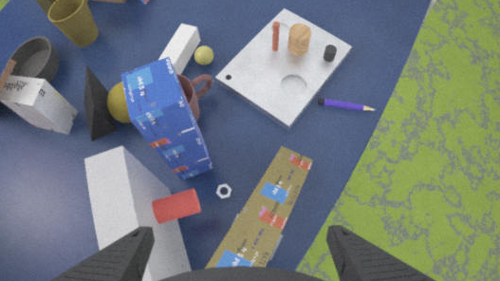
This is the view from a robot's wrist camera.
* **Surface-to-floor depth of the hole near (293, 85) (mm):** 8
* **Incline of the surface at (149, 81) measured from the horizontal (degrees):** 0
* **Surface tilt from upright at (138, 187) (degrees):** 0
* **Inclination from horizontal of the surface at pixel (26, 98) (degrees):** 1
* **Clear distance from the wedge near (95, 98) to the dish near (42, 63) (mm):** 107
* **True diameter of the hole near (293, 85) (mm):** 42
